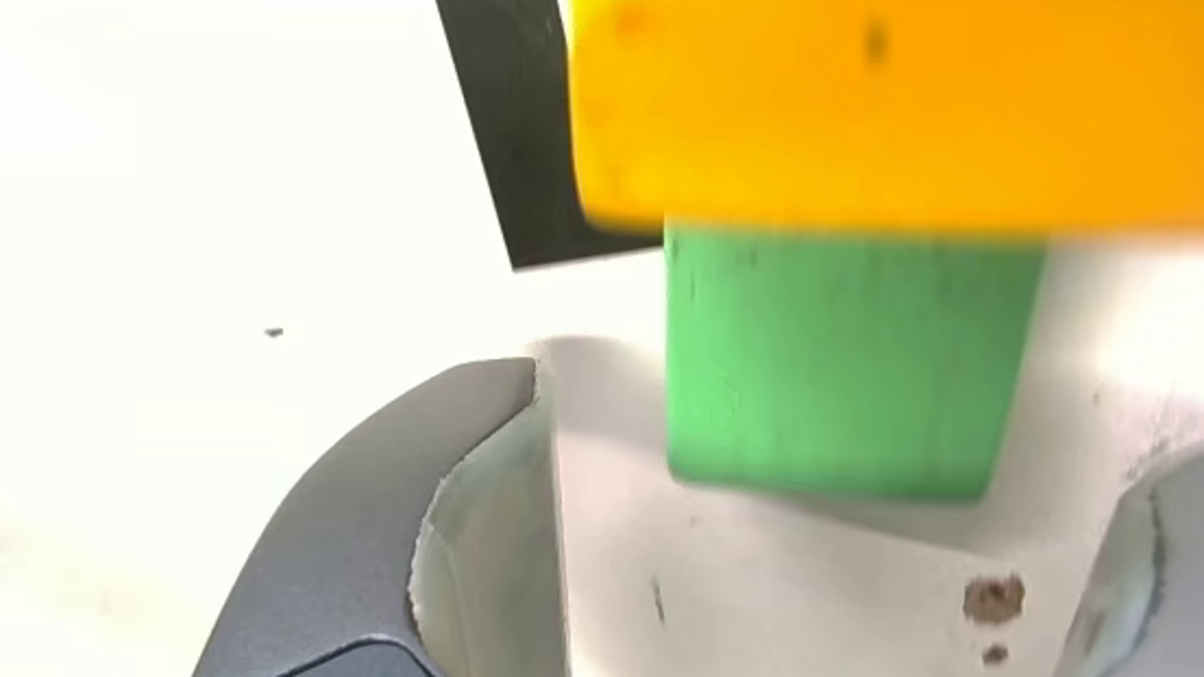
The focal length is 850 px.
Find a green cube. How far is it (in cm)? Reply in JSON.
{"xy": [848, 360], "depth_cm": 10.2}
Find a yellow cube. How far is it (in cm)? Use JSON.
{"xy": [898, 77], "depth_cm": 4.5}
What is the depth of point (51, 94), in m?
0.151
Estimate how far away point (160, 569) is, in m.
0.221
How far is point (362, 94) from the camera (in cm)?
13.7
